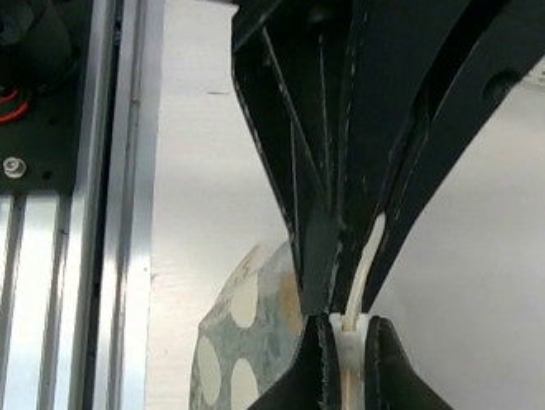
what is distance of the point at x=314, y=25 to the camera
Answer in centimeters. 15.5
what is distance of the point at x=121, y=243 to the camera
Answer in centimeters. 44.8
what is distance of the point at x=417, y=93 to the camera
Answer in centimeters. 13.2
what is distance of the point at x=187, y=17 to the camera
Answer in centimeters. 50.9
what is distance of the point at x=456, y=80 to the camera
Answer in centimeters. 13.1
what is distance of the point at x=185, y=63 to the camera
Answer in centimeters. 49.3
